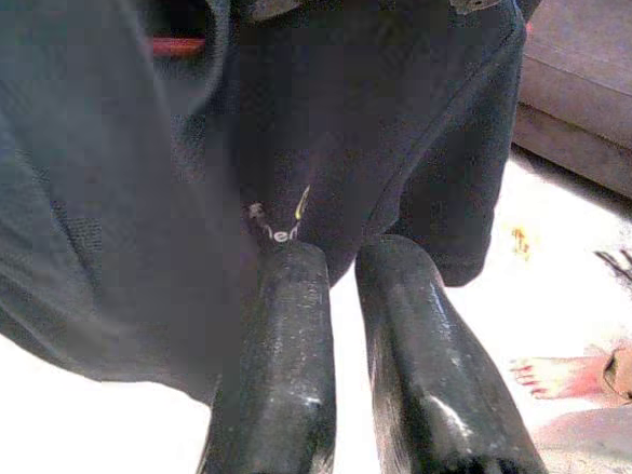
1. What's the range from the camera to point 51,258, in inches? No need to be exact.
about 6 in
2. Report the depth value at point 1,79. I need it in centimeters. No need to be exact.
about 11 cm
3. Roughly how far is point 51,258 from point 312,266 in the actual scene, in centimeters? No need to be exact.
about 13 cm
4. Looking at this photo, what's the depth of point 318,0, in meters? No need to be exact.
about 0.13 m
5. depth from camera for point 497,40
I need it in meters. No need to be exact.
about 0.14 m
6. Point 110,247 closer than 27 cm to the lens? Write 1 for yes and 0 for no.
1
